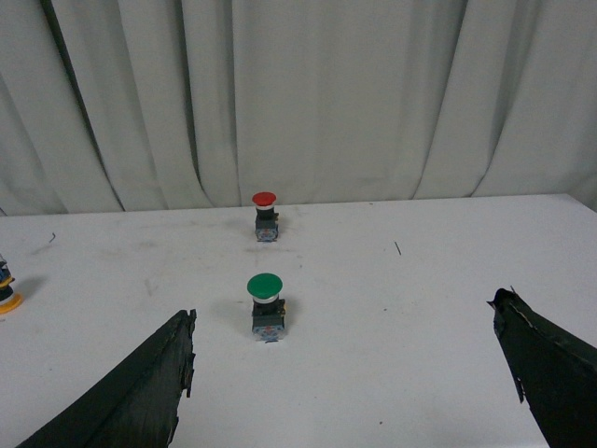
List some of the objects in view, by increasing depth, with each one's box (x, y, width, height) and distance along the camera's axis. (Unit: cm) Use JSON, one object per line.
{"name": "green push button", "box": [247, 273, 36, 27], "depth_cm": 39.6}
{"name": "red push button", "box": [252, 191, 24, 16], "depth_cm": 57.9}

